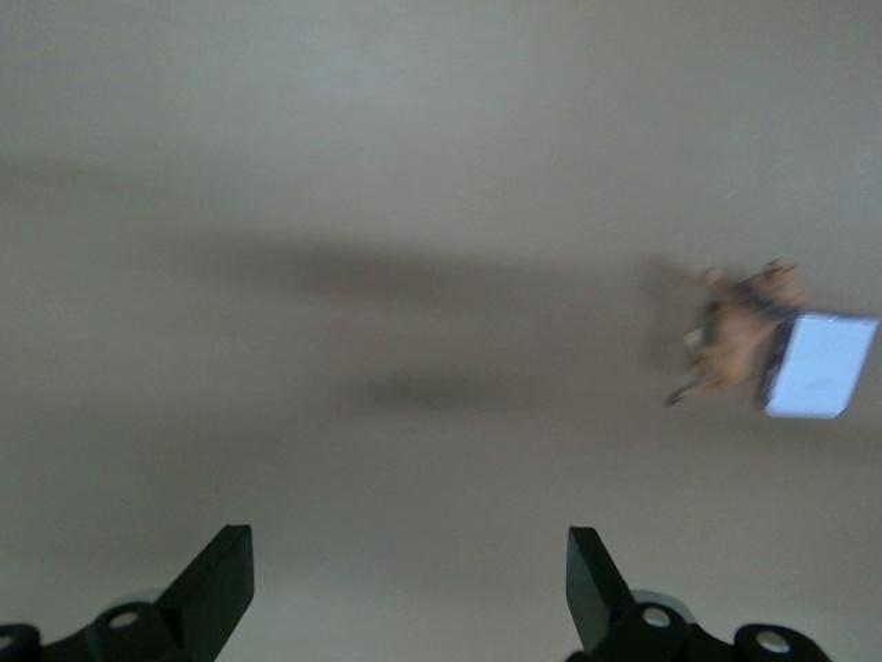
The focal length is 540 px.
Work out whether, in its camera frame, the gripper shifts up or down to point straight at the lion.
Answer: Up.
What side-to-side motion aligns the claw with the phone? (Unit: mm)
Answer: Right: 314mm.
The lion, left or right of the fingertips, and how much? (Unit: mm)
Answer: Right: 216mm.
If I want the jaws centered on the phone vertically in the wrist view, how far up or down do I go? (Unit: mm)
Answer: Up: 15mm.
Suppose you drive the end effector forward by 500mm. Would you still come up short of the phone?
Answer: No.
